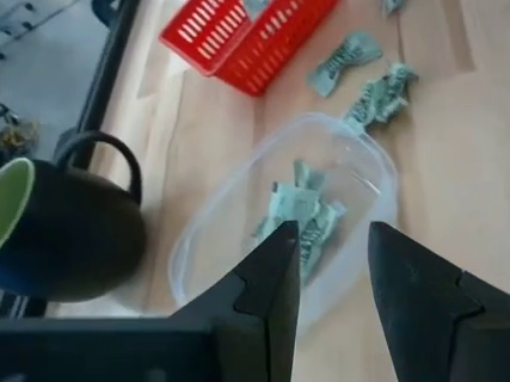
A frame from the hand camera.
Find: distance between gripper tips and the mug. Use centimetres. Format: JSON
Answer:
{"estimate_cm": 23.1}
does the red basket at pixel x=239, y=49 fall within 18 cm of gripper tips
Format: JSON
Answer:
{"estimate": false}
